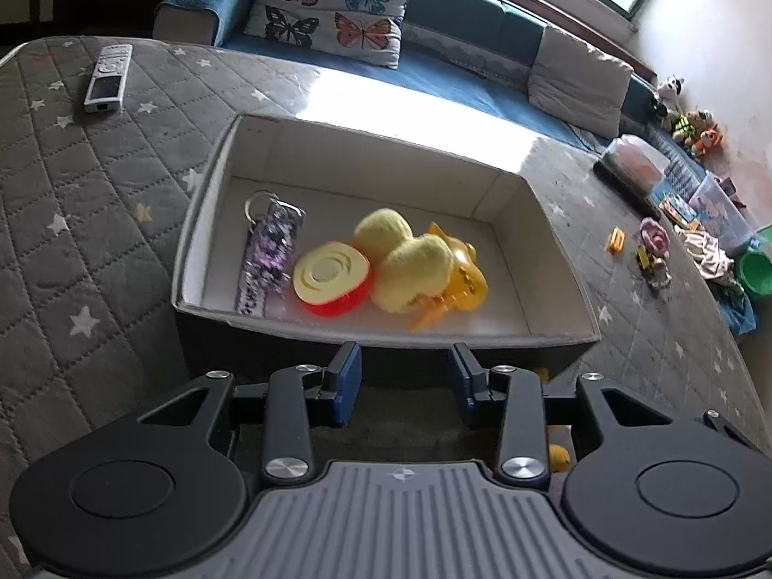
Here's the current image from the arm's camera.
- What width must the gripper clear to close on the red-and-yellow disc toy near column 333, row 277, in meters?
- 0.052 m
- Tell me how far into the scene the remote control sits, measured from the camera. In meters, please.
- 0.340 m
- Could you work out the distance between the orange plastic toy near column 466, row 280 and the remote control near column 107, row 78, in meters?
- 0.448 m
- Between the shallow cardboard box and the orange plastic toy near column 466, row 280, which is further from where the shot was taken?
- The orange plastic toy
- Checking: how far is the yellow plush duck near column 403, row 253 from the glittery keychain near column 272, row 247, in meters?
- 0.088 m
